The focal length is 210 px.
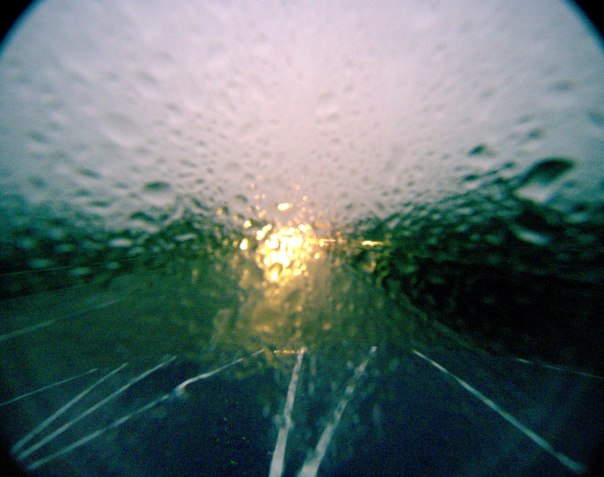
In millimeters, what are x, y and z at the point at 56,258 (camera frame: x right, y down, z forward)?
(-49916, 3586, 42816)

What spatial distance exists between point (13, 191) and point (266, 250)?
169ft

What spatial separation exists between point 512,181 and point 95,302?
3837cm

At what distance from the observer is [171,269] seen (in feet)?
45.8

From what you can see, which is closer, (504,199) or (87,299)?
(87,299)

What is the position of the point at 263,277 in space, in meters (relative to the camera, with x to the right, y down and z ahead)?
(-1.71, 1.61, 9.23)

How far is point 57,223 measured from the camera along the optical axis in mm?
42824

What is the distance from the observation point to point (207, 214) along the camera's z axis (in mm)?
30705

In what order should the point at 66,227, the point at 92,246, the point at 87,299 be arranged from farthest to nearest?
1. the point at 92,246
2. the point at 66,227
3. the point at 87,299

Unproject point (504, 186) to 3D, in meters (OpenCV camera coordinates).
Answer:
(22.71, -6.10, 23.96)

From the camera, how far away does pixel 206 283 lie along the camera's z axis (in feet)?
28.0

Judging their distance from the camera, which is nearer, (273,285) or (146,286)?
(273,285)

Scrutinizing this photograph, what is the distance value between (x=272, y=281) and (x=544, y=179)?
28.3m

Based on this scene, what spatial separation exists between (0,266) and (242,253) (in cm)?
4255

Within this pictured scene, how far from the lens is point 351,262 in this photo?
13.3 meters

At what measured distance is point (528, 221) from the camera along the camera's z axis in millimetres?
24623

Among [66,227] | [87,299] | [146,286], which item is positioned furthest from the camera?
[66,227]

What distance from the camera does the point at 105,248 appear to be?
5663cm

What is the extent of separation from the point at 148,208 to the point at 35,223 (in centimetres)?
4002

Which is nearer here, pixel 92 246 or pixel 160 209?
pixel 160 209

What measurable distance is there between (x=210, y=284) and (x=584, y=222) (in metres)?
25.6

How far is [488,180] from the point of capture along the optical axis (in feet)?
84.3

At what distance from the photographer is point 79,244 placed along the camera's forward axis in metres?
50.5
